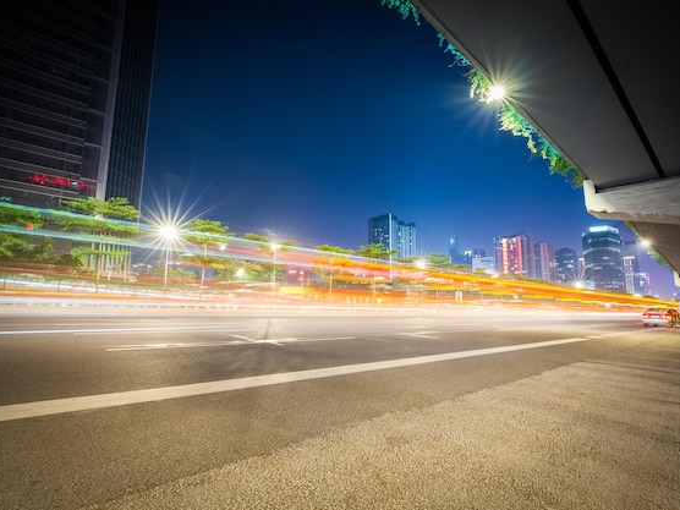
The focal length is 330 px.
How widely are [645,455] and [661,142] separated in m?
7.25

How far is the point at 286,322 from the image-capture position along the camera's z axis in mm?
17661

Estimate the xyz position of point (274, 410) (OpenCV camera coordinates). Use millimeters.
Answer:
(-786, 1868, 3951)

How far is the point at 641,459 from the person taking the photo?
2978 mm

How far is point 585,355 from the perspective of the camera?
9560 millimetres

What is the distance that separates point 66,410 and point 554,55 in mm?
8064

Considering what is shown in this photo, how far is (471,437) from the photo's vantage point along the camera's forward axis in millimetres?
3336

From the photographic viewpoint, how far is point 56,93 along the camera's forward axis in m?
60.6

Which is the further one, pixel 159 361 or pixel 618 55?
pixel 159 361

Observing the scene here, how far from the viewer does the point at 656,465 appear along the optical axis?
9.44 ft

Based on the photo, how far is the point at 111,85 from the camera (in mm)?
70416

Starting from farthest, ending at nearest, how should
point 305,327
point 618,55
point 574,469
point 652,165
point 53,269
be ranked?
point 53,269
point 305,327
point 652,165
point 618,55
point 574,469

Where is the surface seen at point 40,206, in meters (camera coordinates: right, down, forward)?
(-50.01, -8.11, 54.81)

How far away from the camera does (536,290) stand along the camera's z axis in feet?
199

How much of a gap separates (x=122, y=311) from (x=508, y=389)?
833 inches

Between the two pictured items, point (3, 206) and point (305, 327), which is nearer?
point (305, 327)

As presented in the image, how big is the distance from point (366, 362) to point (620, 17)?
22.4 feet

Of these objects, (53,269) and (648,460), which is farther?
(53,269)

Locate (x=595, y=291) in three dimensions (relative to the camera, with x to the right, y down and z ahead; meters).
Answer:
(47.99, 6.99, 62.52)

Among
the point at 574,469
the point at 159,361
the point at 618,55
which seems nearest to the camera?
the point at 574,469

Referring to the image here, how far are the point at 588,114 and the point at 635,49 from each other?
71.6 inches

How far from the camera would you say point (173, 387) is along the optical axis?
187 inches

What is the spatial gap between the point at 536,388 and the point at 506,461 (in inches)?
126
